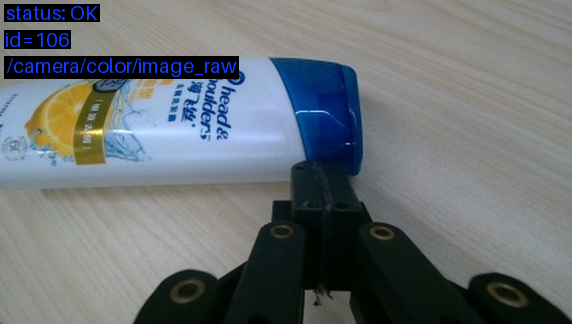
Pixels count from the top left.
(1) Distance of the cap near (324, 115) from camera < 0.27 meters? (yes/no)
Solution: Yes
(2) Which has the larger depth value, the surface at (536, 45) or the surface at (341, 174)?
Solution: The surface at (536, 45)
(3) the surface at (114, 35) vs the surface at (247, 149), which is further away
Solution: The surface at (114, 35)
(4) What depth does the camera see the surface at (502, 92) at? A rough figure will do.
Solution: 0.13 meters
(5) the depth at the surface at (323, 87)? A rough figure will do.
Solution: 0.11 meters
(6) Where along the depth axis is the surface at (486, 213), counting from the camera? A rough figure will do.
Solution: 0.12 meters
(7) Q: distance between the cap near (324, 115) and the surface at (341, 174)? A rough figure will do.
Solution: 0.03 meters
